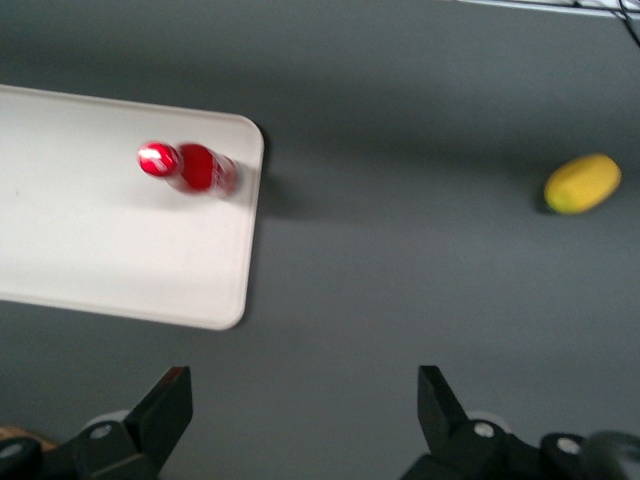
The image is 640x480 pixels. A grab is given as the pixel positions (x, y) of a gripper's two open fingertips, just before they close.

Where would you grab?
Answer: [[169, 195], [187, 138]]

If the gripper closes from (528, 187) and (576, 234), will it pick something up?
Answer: No

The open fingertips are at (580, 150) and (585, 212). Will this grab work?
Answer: Yes

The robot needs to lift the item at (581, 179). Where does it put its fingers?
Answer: [[552, 163], [597, 205]]

